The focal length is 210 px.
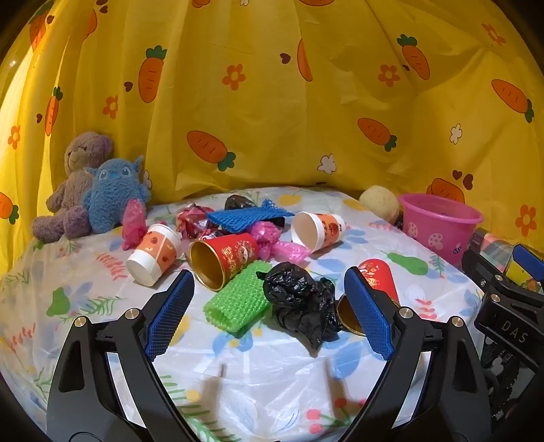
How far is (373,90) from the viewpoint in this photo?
1.788 feet

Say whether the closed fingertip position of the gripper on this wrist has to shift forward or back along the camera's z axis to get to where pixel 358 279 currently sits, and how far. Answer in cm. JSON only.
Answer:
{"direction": "back", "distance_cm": 3.5}

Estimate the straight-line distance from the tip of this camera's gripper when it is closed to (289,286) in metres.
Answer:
0.064

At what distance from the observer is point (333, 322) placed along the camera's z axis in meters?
0.181

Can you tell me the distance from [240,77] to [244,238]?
46.8 cm

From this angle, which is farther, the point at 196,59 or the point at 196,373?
the point at 196,59

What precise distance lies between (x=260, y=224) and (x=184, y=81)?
1.538 ft

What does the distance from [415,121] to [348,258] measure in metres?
0.630

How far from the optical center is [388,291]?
183mm

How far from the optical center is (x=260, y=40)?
404 mm

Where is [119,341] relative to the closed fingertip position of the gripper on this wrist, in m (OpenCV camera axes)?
(-0.054, 0.010, -0.081)

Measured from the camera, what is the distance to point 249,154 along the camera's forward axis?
58.7 centimetres

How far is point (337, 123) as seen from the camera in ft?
1.909

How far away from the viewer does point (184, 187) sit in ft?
1.760

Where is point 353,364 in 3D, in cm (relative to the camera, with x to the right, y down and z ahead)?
(8.4, 14.8, 15.6)

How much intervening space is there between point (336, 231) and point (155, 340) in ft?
1.085

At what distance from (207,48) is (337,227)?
0.609 meters

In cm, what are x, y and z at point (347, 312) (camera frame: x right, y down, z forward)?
(8.9, 10.9, 20.6)

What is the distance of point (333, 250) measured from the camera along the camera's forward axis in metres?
0.358

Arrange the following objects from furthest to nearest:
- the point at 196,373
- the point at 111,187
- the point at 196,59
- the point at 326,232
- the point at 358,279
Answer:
the point at 196,59
the point at 111,187
the point at 326,232
the point at 196,373
the point at 358,279

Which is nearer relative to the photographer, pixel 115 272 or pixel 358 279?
pixel 358 279

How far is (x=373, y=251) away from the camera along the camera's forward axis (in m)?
0.349

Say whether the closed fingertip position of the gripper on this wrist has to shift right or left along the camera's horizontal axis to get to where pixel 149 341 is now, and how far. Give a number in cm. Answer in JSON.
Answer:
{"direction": "left", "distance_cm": 4.4}

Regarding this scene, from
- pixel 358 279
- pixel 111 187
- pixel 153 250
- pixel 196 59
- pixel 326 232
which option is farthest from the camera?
pixel 196 59

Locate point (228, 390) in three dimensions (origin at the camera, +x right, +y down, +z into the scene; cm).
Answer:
(-3.6, 15.6, 13.5)

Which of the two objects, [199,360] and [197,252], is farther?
[197,252]

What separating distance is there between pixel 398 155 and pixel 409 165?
59 millimetres
